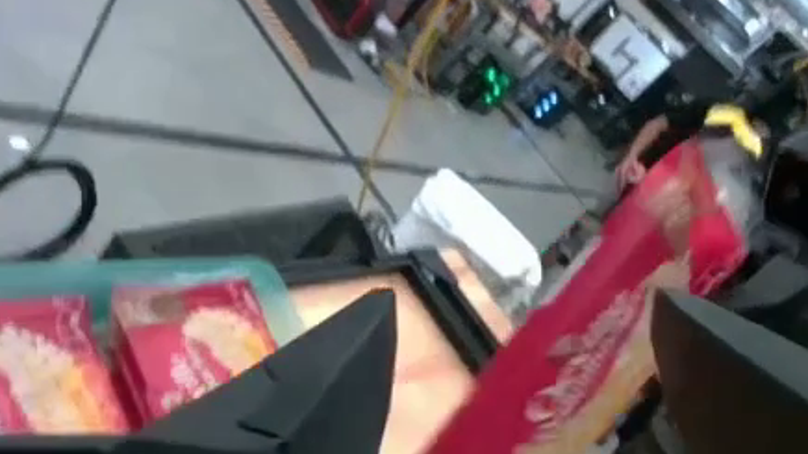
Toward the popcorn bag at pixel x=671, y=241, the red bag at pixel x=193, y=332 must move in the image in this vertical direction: up.
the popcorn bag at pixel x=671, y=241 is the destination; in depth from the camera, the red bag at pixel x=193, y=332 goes closer
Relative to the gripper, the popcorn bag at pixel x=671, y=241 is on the right.
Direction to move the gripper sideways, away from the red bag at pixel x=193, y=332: right.
